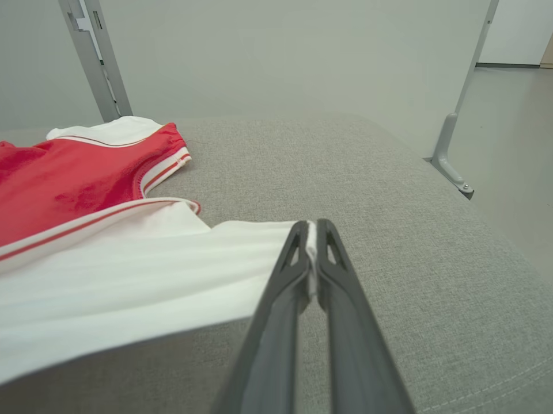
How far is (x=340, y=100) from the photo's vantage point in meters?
0.82

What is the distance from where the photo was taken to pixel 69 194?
263 millimetres

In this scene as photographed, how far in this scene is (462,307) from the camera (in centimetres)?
19.8

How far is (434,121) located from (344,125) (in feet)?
2.02

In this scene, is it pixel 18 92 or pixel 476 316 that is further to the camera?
pixel 18 92

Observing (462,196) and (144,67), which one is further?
(144,67)

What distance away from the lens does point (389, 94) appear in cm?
82.3

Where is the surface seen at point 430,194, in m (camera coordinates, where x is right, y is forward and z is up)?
(0.173, 0.305, 0.014)

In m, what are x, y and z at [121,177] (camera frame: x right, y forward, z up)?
(-0.145, 0.280, 0.028)

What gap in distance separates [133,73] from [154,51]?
3.00 inches

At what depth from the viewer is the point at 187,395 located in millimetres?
164

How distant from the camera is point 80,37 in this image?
2.151ft

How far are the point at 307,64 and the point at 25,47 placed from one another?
0.65 m

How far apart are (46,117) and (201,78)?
0.40 m

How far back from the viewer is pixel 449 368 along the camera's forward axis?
0.551ft

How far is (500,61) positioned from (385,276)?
3448 mm

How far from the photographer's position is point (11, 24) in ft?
2.02

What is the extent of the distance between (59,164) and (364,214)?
31.7 centimetres

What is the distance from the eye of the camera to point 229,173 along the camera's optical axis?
1.066 ft

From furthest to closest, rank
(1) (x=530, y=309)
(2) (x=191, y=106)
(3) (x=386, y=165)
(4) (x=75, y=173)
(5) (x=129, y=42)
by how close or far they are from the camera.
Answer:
(2) (x=191, y=106)
(5) (x=129, y=42)
(3) (x=386, y=165)
(4) (x=75, y=173)
(1) (x=530, y=309)

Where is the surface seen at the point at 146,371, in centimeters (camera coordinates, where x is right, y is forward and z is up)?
(-7.7, 17.3, -9.7)

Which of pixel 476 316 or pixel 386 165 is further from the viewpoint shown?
pixel 386 165

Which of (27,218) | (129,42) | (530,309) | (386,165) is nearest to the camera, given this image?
(530,309)
